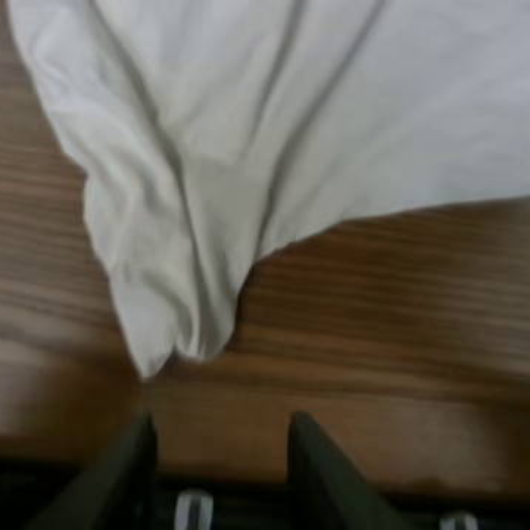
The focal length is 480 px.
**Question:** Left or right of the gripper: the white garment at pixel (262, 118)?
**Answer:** right

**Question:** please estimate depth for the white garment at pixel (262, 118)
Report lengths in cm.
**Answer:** about 28.2cm

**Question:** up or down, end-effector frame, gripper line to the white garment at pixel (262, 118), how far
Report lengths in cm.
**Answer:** 2.6cm up

